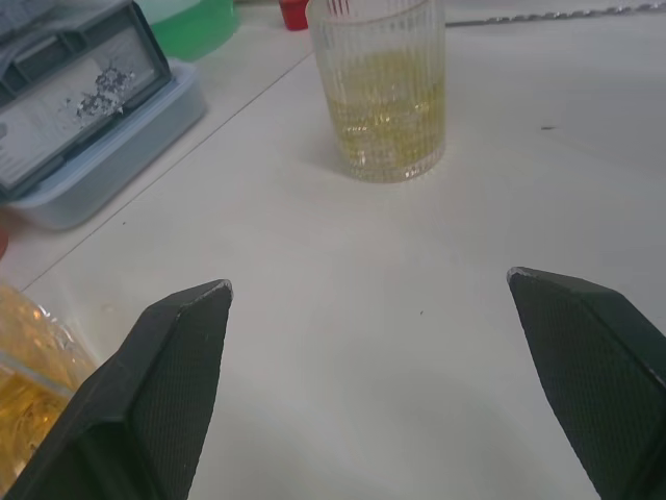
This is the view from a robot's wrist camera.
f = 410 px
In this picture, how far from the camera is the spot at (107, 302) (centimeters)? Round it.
24 centimeters.
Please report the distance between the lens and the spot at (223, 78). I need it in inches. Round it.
I'd say 16 inches.
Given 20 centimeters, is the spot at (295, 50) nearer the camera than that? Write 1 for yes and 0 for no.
0
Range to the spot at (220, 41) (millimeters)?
Maybe 436 millimeters.
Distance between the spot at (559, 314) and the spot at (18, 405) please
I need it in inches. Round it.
It comes to 7 inches.
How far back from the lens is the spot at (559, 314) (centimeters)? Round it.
8 centimeters, roughly.
